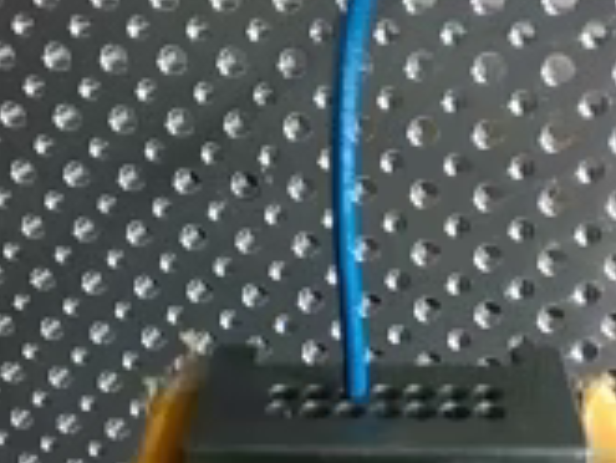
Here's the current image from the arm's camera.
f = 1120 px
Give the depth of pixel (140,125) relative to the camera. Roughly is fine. 15 in.
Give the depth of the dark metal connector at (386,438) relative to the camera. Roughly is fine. 4 in.
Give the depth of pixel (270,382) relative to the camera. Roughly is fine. 5 in.
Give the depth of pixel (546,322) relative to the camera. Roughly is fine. 14 in.
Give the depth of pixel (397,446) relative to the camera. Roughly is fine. 4 in.
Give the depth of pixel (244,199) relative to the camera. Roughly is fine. 14 in.
